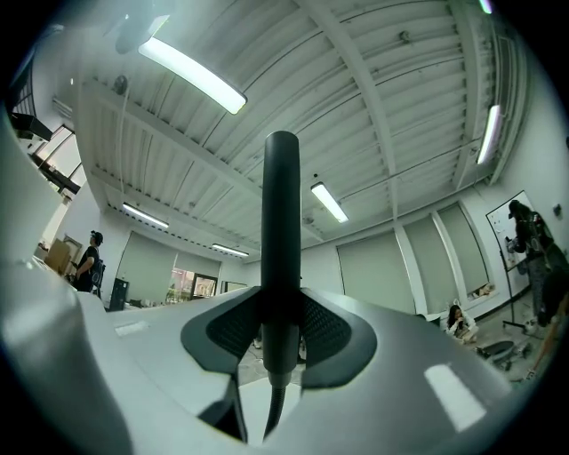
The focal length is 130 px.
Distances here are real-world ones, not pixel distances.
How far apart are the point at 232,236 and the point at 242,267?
256.1 centimetres

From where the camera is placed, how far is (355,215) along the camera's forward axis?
312.1 cm

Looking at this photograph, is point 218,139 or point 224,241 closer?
point 218,139

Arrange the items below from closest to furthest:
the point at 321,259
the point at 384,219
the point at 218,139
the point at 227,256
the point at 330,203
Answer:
1. the point at 218,139
2. the point at 330,203
3. the point at 384,219
4. the point at 321,259
5. the point at 227,256

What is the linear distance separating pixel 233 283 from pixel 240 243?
2.254 meters

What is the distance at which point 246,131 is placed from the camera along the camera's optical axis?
1.490m

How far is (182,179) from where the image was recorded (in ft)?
6.914

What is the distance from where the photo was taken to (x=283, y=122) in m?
1.406

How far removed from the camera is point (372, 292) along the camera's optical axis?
9.431ft

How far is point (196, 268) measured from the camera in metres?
4.542

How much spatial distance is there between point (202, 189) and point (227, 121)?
1.476 m

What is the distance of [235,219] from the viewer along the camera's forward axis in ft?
10.836

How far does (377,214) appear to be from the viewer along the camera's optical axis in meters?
3.085

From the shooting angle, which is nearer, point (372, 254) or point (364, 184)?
point (364, 184)

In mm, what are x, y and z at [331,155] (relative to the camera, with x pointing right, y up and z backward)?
(699, 1026, -1801)

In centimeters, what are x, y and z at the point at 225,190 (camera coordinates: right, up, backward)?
(-112.3, 66.4, -241.8)

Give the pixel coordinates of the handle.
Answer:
[281,239]

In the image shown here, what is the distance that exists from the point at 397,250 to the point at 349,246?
1.323 m
